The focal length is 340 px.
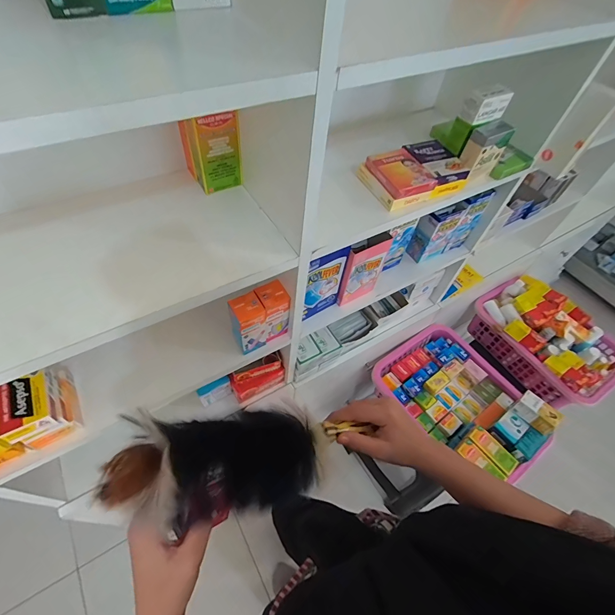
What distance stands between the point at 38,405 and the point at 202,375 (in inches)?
9.00

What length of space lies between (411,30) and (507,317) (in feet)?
2.778

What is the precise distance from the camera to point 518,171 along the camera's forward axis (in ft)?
2.022

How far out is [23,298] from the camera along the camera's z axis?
17.13 inches

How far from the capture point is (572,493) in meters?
2.039

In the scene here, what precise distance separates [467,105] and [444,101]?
21.5 centimetres

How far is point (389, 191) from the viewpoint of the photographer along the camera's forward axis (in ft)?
1.662

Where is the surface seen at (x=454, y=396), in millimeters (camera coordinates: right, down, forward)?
(407, 248, 949)

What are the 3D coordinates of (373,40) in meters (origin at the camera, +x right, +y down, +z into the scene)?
(0.166, -0.677, 0.846)

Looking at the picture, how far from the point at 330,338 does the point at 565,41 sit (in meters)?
0.631

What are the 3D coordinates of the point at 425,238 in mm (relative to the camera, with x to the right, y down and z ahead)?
(249, -145, 717)

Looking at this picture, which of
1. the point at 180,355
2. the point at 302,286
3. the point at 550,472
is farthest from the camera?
the point at 550,472

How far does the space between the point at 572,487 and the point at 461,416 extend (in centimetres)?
172.3

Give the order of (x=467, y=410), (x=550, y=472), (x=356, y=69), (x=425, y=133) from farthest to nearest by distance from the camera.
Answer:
(x=550, y=472), (x=467, y=410), (x=425, y=133), (x=356, y=69)

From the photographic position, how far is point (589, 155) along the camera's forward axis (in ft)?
2.724

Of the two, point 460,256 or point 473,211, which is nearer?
point 473,211

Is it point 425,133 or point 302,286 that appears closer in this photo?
point 302,286

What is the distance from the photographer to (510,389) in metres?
0.930

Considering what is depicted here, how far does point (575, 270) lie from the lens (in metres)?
1.800

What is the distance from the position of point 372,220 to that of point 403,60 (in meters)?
0.235

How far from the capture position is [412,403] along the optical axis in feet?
3.027

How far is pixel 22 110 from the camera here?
1.171ft

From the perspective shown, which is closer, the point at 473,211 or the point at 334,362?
the point at 473,211
